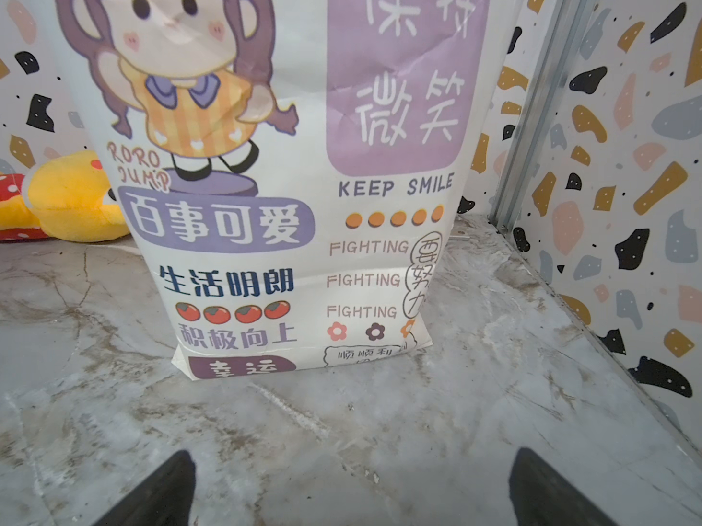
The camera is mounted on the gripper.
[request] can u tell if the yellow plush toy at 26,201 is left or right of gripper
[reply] Left.
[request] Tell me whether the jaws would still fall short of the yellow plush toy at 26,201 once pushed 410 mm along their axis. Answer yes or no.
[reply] No.
